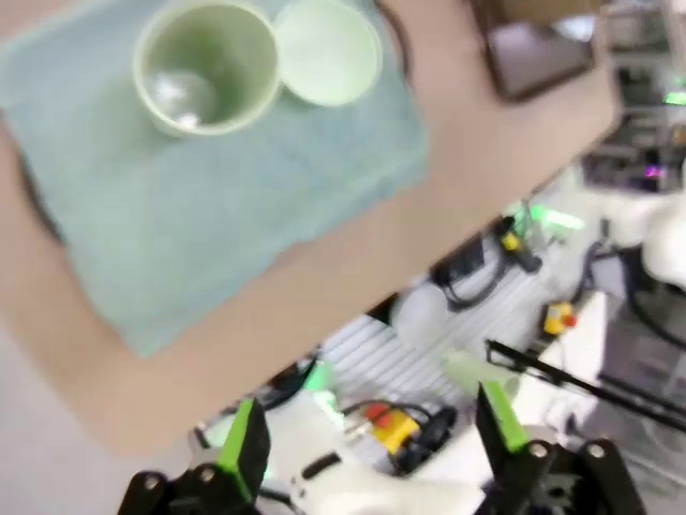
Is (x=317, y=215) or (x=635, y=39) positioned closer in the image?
(x=317, y=215)

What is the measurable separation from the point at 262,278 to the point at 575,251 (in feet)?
2.664

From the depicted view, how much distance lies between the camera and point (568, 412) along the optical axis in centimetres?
110.9

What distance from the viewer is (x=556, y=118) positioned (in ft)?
2.007

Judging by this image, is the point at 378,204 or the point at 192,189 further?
the point at 378,204

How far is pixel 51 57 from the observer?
0.243m

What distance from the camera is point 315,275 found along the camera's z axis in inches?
17.58

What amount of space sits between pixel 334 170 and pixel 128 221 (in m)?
0.220

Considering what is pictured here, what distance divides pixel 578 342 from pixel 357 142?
100.9 cm

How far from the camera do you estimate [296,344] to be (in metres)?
0.455

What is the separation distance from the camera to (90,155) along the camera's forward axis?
11.55 inches

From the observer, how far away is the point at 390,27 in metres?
0.412

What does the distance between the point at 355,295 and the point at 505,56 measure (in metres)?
0.432

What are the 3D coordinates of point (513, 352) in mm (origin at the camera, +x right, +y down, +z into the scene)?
(341, 176, 711)

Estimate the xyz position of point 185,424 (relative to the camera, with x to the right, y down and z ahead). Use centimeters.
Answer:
(-18.3, 18.8, 40.5)

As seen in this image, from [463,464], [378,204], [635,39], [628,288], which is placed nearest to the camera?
[378,204]

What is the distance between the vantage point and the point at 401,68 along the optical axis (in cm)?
40.7

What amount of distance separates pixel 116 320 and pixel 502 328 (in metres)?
0.851

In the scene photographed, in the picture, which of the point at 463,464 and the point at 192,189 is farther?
the point at 463,464

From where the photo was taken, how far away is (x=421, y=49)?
44.1 cm

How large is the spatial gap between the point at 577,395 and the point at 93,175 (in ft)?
4.628

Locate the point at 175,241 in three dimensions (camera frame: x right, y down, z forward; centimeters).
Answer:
(-16.3, -2.1, 35.5)

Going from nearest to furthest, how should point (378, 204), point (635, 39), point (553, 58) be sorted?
point (378, 204)
point (553, 58)
point (635, 39)
